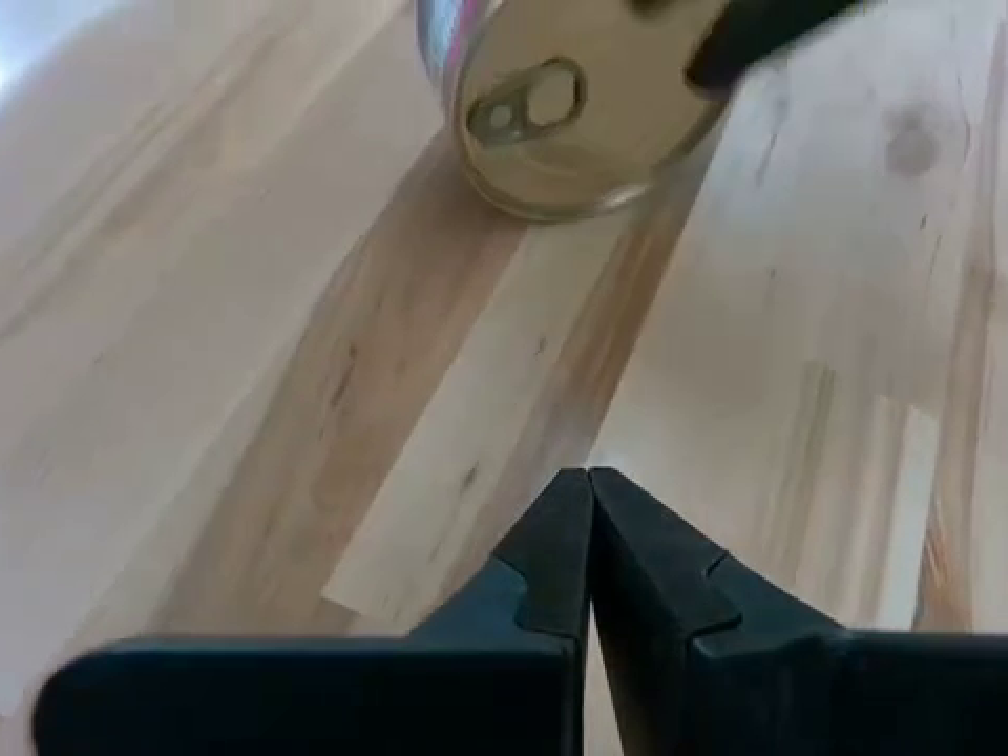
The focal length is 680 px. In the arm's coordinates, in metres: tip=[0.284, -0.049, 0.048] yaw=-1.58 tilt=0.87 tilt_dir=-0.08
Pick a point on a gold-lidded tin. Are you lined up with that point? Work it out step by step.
Gold-lidded tin: pixel (576, 112)
Going straight down, the gripper lands at: (551, 591)
Error right in the image ~ 0.005 m
Error up in the image ~ 0.122 m
Image right, in the arm's axes = (cos(yaw), sin(yaw)) = (cos(-1.58), sin(-1.58)) = (-0.009, -1.000)
Image up, in the arm's axes = (-sin(yaw), cos(yaw)) = (1.000, -0.009)
Move = error right * image right + error up * image up = 0.005 * (-0.009, -1.000) + 0.122 * (1.000, -0.009) = (0.122, -0.006) m
Target = tip + move = (0.284, -0.049) + (0.122, -0.006) = (0.406, -0.055) m
Length of the move = sqrt(0.122**2 + (-0.006)**2) = 0.122 m
Lined up (within 0.02 m)? 0.122 >= 0.02, so no
